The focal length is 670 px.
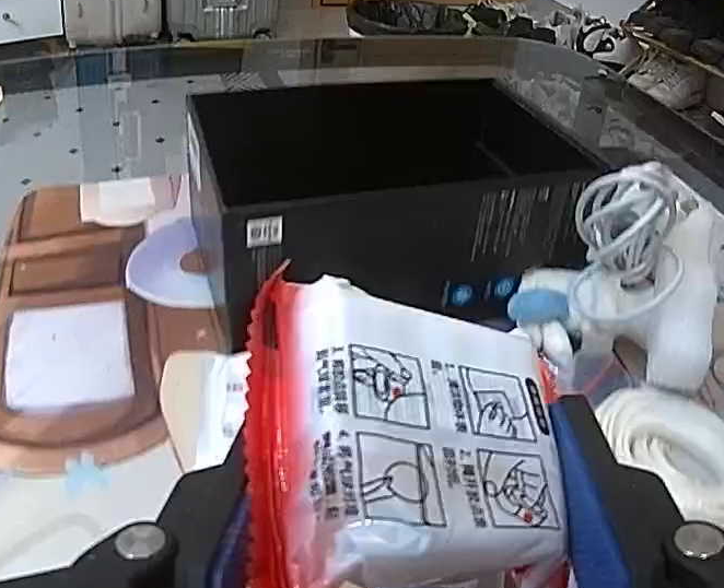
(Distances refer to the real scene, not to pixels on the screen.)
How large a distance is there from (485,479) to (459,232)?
0.597 feet

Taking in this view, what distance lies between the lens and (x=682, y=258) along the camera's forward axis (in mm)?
252

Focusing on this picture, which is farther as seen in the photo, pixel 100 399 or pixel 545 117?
pixel 545 117

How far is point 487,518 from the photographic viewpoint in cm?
9.4

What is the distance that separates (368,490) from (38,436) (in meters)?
0.192

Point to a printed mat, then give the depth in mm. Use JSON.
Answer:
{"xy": [67, 376], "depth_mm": 261}

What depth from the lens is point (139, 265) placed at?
1.073ft

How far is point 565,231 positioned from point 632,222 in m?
0.058

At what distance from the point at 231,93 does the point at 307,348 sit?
245mm

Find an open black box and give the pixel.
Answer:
[384, 190]

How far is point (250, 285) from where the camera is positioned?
252 millimetres

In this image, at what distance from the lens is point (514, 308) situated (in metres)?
0.283

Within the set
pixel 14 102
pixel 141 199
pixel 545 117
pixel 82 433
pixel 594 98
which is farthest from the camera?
pixel 594 98

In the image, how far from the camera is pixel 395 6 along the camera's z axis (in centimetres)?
139.9

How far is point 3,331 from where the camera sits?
27.7 cm

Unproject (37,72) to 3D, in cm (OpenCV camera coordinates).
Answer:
(-30.9, -19.9, 55.4)

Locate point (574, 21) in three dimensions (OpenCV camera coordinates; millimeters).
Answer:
(706, -912, 2041)

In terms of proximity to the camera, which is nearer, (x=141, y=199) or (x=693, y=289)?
(x=693, y=289)

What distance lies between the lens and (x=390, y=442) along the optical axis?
9.8 centimetres
